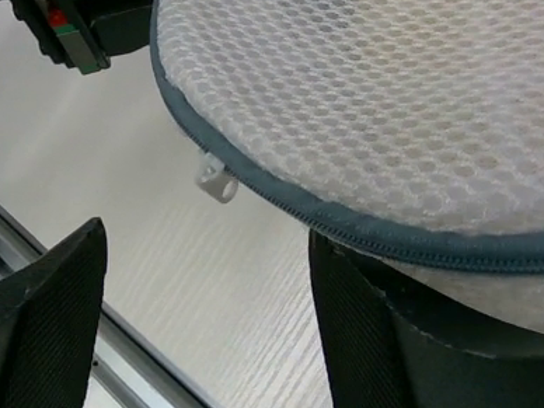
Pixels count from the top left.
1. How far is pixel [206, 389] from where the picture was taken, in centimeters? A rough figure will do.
About 26 cm.
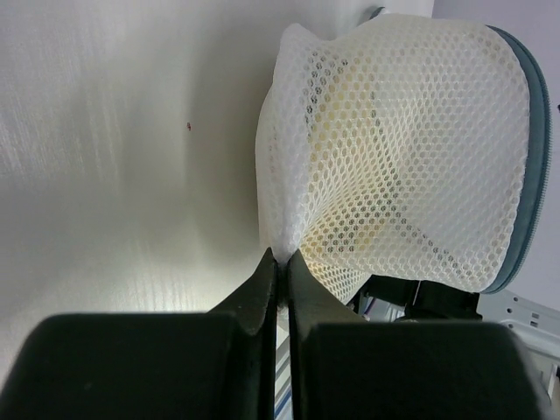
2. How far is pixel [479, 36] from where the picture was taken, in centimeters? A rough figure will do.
About 15 cm.
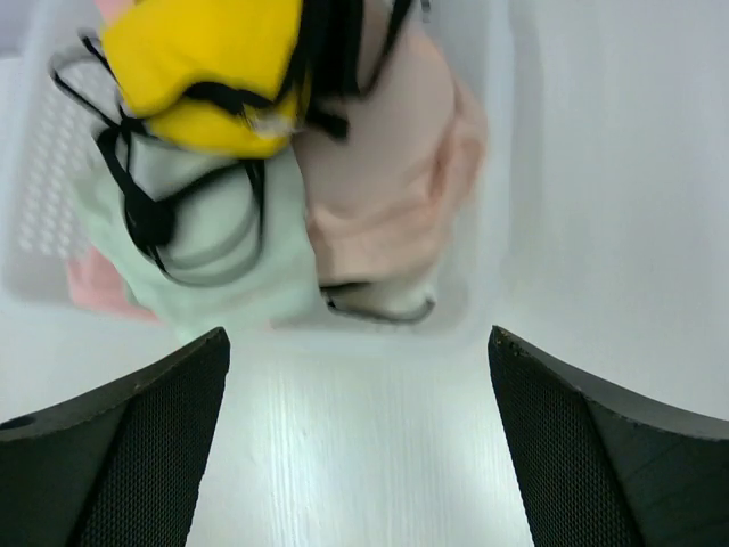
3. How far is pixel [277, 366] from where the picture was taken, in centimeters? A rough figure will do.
About 38 cm.
